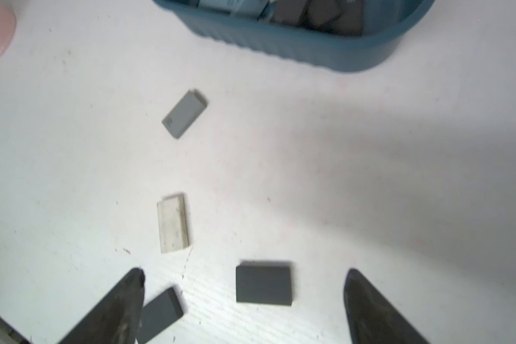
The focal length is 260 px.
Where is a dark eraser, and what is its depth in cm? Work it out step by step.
Location: (263, 282)
Opposite edges: (236, 283), (292, 285)
Size in the image = √((292 − 236)² + (285 − 283)²) = 56 px
Physical size ≈ 4.5 cm
Depth = focal length × physical size ÷ size in the image = 260 × 4.5 ÷ 56 = 20.9 cm
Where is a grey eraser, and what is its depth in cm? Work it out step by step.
Location: (189, 108)
Opposite edges: (168, 131), (200, 95)
Size in the image = √((200 − 168)² + (131 − 95)²) = 48 px
Physical size ≈ 4.8 cm
Depth = focal length × physical size ÷ size in the image = 260 × 4.8 ÷ 48 = 26.0 cm
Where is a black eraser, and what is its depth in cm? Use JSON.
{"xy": [289, 14], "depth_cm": 22.2}
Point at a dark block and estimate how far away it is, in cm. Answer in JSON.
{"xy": [348, 25], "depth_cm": 22.6}
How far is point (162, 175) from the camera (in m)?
0.27
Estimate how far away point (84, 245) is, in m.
0.28
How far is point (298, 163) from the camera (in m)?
0.23
